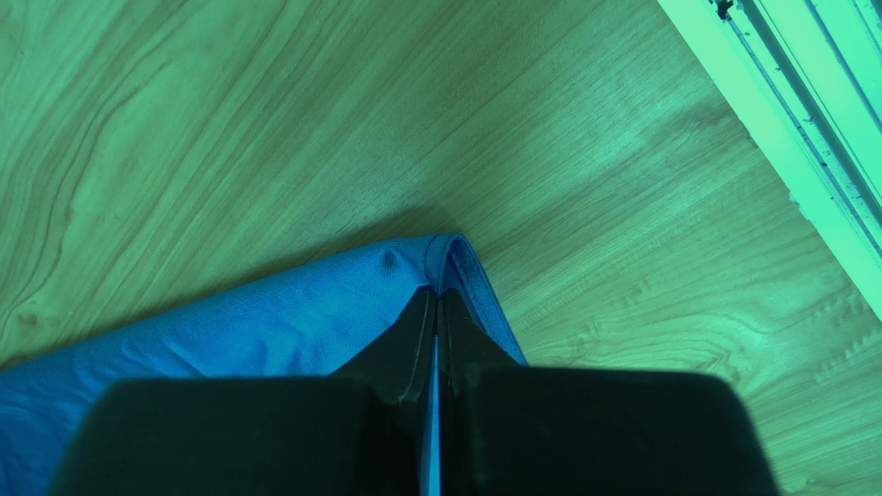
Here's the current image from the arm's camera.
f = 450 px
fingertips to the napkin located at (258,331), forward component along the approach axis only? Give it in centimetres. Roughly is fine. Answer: 1 cm.
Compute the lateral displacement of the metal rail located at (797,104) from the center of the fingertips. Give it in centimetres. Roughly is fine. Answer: 10 cm right.
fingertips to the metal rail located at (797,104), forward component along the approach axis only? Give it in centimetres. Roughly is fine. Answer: 3 cm.
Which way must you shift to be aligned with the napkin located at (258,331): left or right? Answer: Left.
